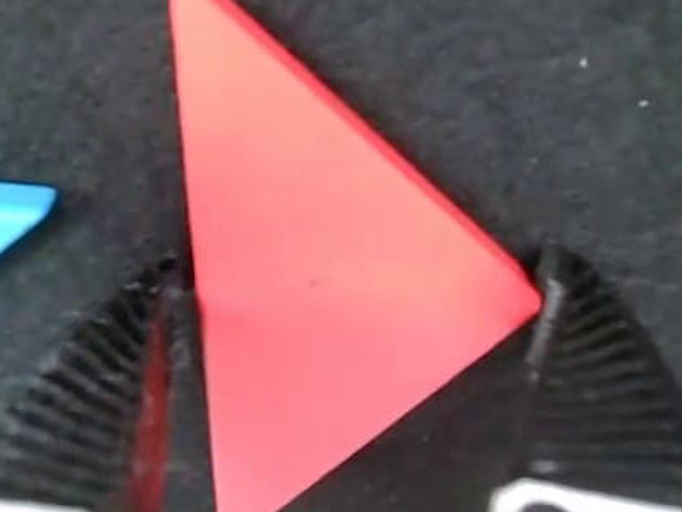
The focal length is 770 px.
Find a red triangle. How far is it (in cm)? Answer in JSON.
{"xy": [350, 289], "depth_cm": 11.2}
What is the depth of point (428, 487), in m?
0.141
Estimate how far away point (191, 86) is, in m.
0.099
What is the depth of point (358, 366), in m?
0.118
